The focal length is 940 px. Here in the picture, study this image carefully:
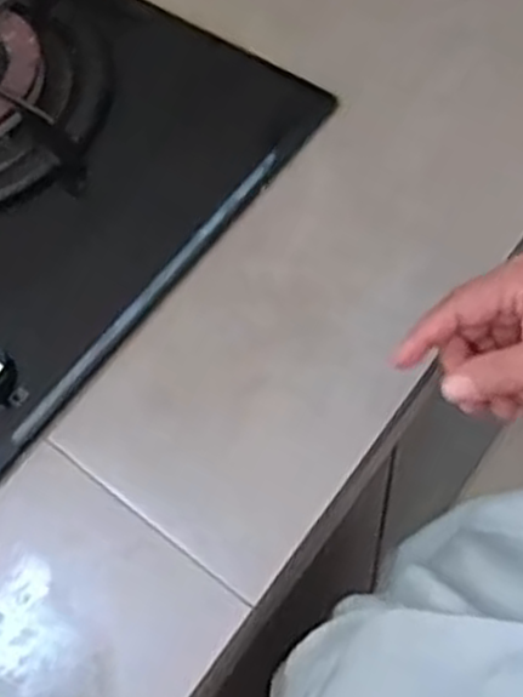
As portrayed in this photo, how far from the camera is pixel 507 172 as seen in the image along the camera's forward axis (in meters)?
0.609

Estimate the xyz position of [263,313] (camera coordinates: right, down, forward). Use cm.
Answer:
(0.1, -2.3, 56.0)

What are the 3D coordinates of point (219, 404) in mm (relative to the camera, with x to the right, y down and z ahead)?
(-25, 30, 547)

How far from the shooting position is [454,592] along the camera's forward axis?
1.237 feet

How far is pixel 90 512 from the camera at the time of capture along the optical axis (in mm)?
523

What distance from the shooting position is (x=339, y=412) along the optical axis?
1.793 feet

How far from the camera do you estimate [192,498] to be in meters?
0.526

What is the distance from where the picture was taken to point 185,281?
565 mm

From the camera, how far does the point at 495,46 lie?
65.4 centimetres

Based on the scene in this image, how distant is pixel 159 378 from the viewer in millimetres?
552

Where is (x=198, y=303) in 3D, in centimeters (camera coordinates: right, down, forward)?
(-3.8, -2.8, 56.2)

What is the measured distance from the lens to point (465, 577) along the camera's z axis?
0.391m
